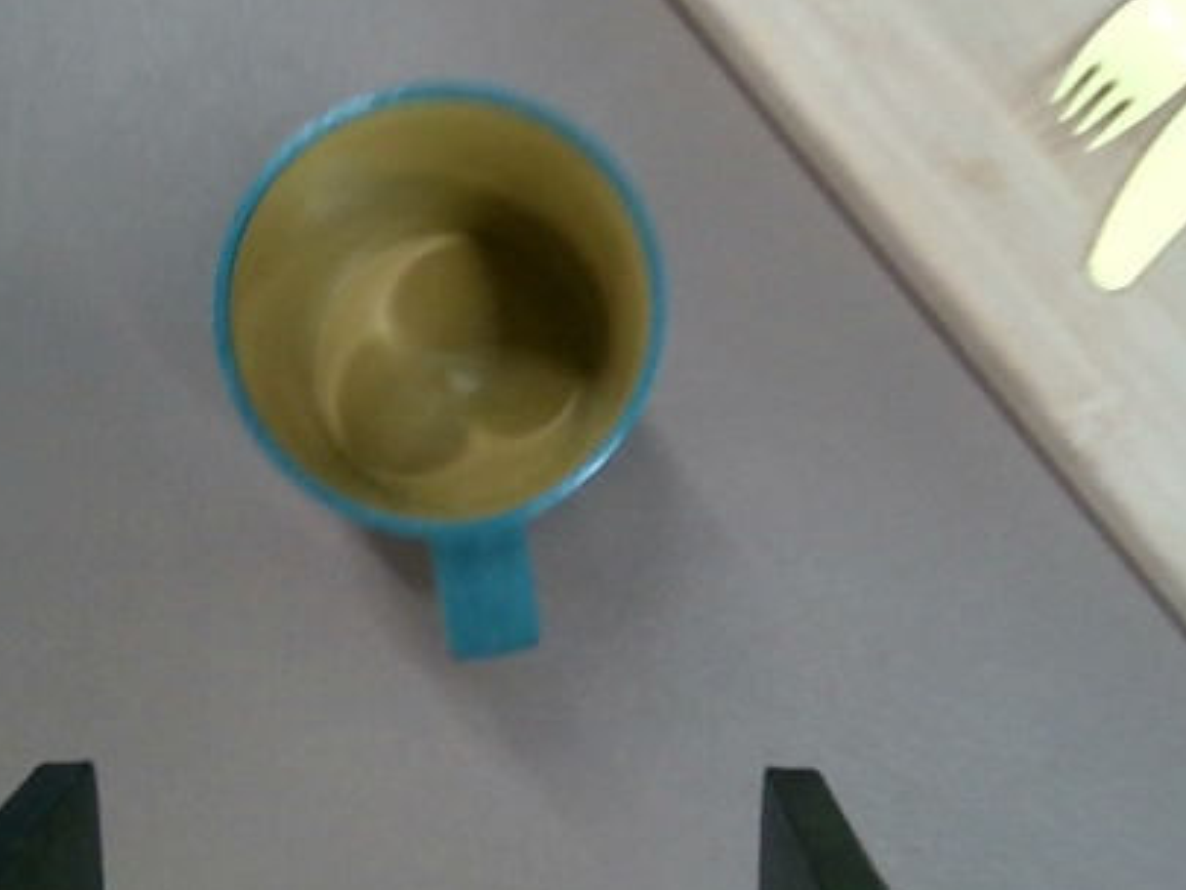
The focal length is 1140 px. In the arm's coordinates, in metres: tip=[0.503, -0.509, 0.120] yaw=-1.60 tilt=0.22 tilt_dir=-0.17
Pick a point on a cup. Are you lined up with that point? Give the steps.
Cup: at (440, 305)
Spot straight below the gripper: (449, 711)
Offset right in the picture ≈ 0.000 m
Offset up in the picture ≈ 0.105 m
Picture right, in the arm's axes = (cos(yaw), sin(yaw)) = (cos(-1.60), sin(-1.60)) = (-0.029, -1.000)
Picture up, in the arm's axes = (-sin(yaw), cos(yaw)) = (1.000, -0.029)
Move = offset right · picture right + offset up · picture up = 0.000 · (-0.029, -1.000) + 0.105 · (1.000, -0.029) = (0.105, -0.003) m
New position = tip + move = (0.503, -0.509) + (0.105, -0.003) = (0.608, -0.512) m
Length of the move = √(0.105² + (-0.003)²) = 0.105 m
Lined up (within 0.02 m)? 0.105 ≥ 0.02, so no
